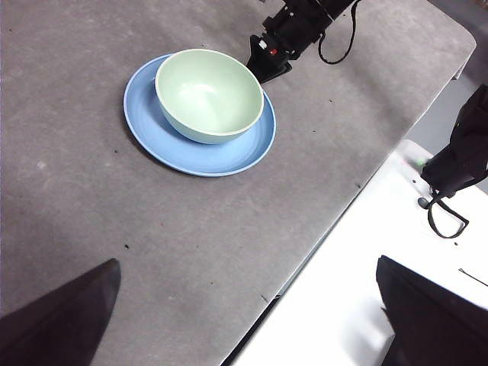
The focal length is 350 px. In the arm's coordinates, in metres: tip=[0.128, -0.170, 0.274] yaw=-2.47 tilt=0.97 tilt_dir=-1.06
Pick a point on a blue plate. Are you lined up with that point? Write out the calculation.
Blue plate: pixel (194, 158)
Going straight down, the gripper lands at: (191, 363)
Offset right in the picture: about -0.019 m
Offset up in the picture: about 0.230 m
Picture right, in the arm's axes = (cos(yaw), sin(yaw)) = (cos(-2.47), sin(-2.47)) = (-0.783, -0.622)
Picture up, in the arm's axes = (-sin(yaw), cos(yaw)) = (0.622, -0.783)
Move = offset right * picture right + offset up * picture up = -0.019 * (-0.783, -0.622) + 0.230 * (0.622, -0.783) = (0.158, -0.168) m
New position = tip + move = (0.128, -0.170) + (0.158, -0.168) = (0.286, -0.338) m
Length of the move = sqrt(0.158^2 + (-0.168)^2) = 0.231 m
Lined up (within 0.02 m)? 0.231 >= 0.02, so no
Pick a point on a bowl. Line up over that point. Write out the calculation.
Bowl: pixel (210, 98)
Going straight down, the gripper lands at: (191, 363)
Offset right in the picture: about -0.005 m (as if seen from straight overhead; perspective puts the point's pixel right of the landing spot)
Offset up in the picture: about 0.339 m
Picture right, in the arm's axes = (cos(yaw), sin(yaw)) = (cos(-2.47), sin(-2.47)) = (-0.783, -0.622)
Picture up, in the arm's axes = (-sin(yaw), cos(yaw)) = (0.622, -0.783)
Move = offset right * picture right + offset up * picture up = -0.005 * (-0.783, -0.622) + 0.339 * (0.622, -0.783) = (0.215, -0.262) m
New position = tip + move = (0.128, -0.170) + (0.215, -0.262) = (0.343, -0.432) m
Length of the move = sqrt(0.215^2 + (-0.262)^2) = 0.339 m
Lined up already (within 0.02 m)? 0.339 >= 0.02, so no
